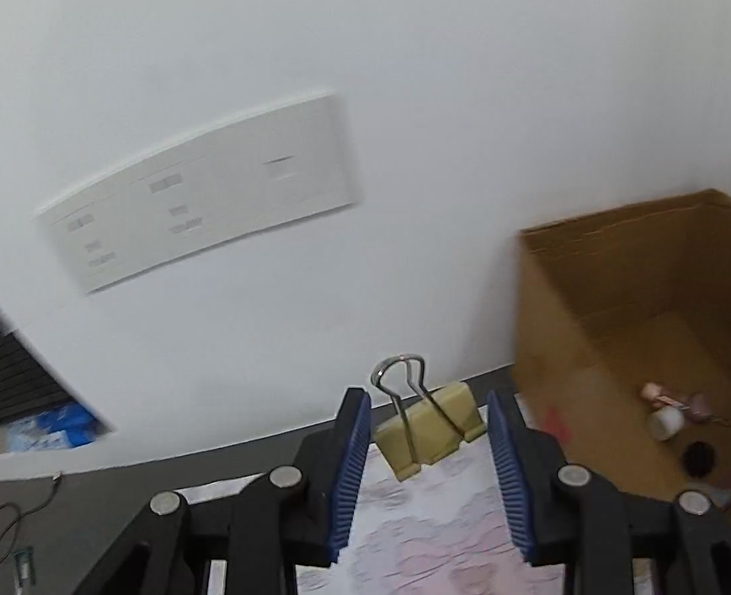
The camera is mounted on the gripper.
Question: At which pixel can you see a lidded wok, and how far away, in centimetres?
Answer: I can't tell, because I don't see any lidded wok.

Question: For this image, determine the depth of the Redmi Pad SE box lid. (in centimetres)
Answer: I can't see the Redmi Pad SE box lid here.

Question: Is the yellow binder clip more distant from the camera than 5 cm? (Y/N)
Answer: Y.

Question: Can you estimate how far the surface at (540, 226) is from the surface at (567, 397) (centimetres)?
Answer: ~15.3 cm.

